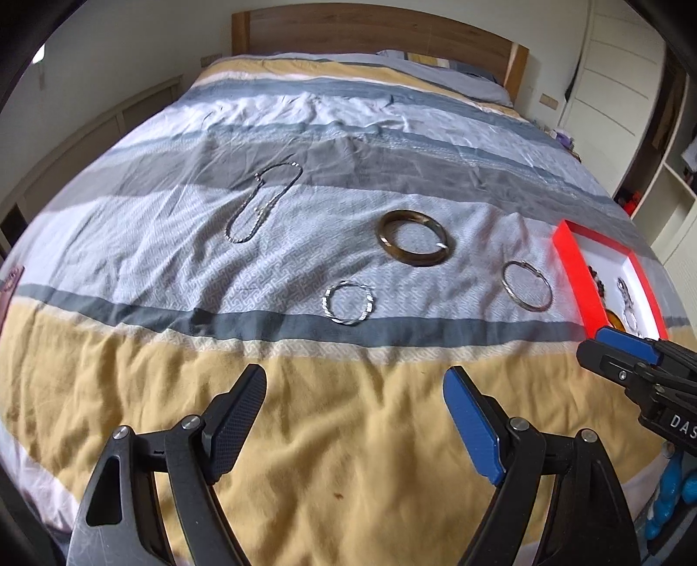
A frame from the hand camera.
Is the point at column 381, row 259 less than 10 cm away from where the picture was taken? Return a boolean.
false

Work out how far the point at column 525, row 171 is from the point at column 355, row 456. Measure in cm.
62.1 cm

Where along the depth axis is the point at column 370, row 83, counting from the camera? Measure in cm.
82.2 cm

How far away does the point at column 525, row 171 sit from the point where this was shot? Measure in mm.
460 mm

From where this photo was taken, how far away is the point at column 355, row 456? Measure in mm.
143 mm

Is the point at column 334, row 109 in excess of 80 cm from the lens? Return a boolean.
false

